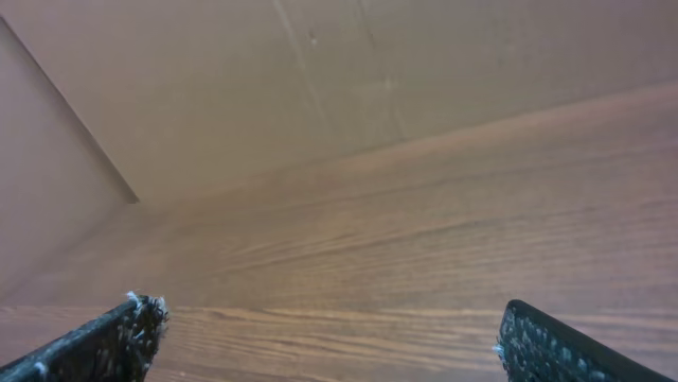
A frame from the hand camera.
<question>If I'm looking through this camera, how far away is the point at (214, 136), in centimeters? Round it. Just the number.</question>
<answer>78</answer>
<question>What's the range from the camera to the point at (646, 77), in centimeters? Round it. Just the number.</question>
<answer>46</answer>
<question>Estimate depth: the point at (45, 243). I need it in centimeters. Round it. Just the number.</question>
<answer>85</answer>
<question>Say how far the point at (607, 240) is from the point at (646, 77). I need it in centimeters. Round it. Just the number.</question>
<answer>32</answer>
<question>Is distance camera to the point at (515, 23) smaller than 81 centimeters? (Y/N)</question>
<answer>Y.</answer>
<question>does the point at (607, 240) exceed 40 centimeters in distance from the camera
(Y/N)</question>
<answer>N.</answer>
